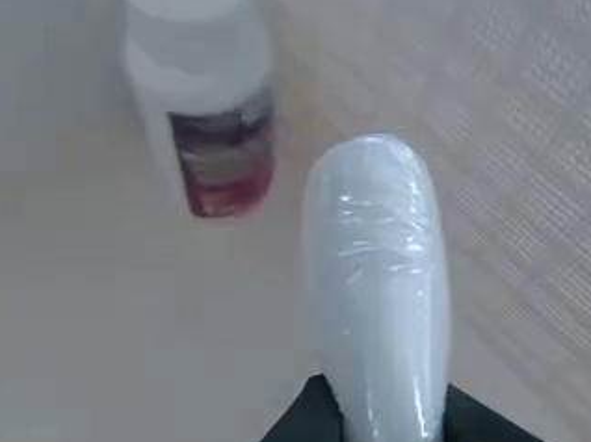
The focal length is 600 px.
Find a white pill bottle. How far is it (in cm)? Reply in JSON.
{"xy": [203, 93], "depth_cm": 24.0}
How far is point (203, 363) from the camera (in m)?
0.292
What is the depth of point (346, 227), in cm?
9.9
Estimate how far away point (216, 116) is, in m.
0.251
